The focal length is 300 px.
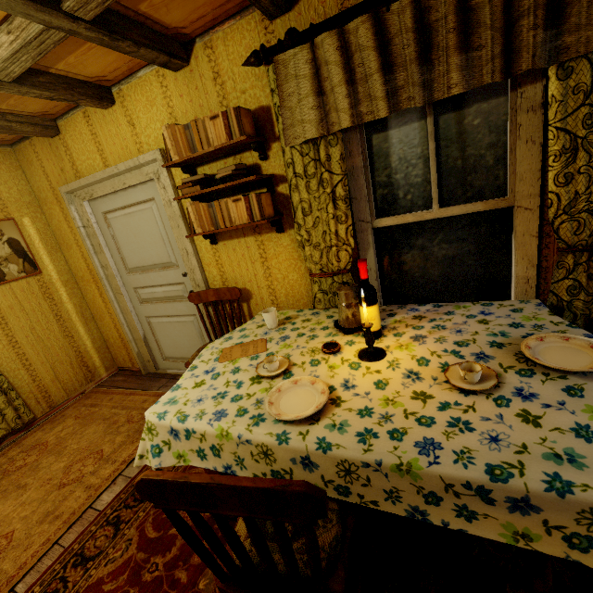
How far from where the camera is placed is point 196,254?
9.20 ft

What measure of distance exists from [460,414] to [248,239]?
2.00 metres

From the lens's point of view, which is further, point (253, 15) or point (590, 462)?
point (253, 15)

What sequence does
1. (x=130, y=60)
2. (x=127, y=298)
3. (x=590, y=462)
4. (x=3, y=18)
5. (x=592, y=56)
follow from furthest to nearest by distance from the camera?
(x=127, y=298), (x=130, y=60), (x=3, y=18), (x=592, y=56), (x=590, y=462)

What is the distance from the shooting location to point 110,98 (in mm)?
2496

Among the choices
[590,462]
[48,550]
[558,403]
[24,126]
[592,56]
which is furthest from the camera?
[24,126]

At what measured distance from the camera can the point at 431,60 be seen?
1500 millimetres

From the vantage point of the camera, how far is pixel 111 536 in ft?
6.16

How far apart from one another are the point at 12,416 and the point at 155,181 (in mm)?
2809

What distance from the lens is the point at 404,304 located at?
2303mm

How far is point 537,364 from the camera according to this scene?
4.11ft

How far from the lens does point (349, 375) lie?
1462mm

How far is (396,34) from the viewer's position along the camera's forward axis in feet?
4.93

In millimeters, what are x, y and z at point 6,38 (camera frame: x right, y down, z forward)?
(-1573, -1397, 1605)

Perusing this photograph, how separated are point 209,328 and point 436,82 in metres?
2.72

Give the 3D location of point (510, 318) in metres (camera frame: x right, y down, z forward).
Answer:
(1.18, 0.12, 1.63)

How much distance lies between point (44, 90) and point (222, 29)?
1316 mm

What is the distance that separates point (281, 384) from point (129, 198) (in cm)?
260

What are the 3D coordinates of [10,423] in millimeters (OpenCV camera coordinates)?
(-2915, 1299, 3023)

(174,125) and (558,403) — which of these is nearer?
(558,403)

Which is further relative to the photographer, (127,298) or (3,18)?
(127,298)

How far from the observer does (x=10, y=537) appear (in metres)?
2.02

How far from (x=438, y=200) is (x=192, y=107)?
1957 millimetres
